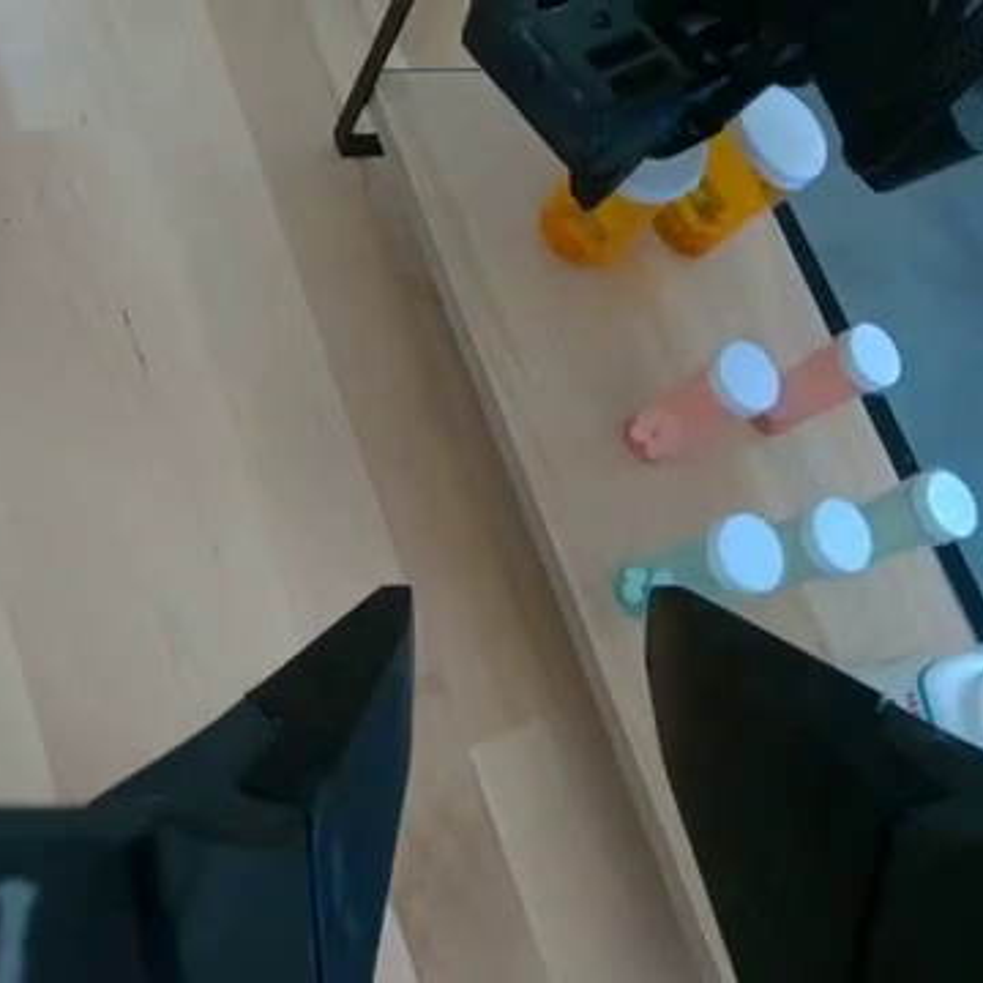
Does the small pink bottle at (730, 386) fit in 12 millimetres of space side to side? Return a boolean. False
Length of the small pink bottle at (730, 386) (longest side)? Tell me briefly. The estimated length of the small pink bottle at (730, 386) is 66 millimetres.
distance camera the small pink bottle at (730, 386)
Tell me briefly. The small pink bottle at (730, 386) is at a depth of 308 millimetres.
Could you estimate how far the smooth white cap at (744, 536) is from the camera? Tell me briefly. From the lens, the smooth white cap at (744, 536) is about 287 millimetres away.
